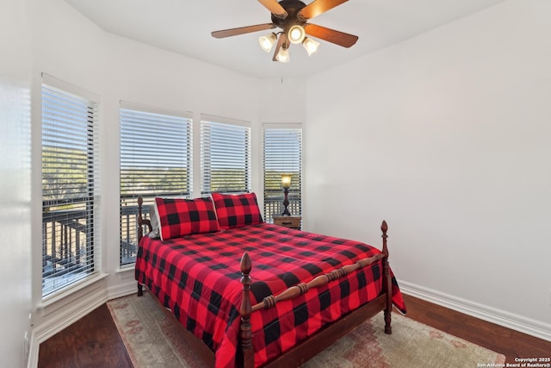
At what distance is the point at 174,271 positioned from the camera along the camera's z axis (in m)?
2.07

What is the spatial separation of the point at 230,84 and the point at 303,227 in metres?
2.51

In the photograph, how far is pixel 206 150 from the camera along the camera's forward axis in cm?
374

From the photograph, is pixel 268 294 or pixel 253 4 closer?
pixel 268 294

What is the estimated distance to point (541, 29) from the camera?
88.0 inches

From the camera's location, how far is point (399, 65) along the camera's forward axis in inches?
125

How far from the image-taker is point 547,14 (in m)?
2.20

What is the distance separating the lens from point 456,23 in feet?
8.85

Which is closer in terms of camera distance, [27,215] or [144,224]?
[27,215]

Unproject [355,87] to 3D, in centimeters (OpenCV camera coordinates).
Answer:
(110, -134, 362)

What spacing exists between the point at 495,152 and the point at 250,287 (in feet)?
8.51

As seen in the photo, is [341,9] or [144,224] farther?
[144,224]

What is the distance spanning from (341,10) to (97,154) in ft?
9.56

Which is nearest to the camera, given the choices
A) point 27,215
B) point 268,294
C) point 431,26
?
point 268,294

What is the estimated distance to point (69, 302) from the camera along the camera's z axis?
2465 mm

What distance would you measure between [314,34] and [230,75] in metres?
2.06

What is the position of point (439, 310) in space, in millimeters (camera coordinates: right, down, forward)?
(1684, 1300, 2678)

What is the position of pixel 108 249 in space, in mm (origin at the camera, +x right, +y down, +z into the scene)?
(-1870, 735, 2928)

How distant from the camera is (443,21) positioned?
273cm

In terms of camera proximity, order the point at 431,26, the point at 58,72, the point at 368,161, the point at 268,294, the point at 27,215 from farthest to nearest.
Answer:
the point at 368,161 → the point at 431,26 → the point at 58,72 → the point at 27,215 → the point at 268,294

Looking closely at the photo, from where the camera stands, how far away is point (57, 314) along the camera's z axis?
2.34 m

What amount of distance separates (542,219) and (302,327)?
2.31m

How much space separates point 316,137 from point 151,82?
241cm
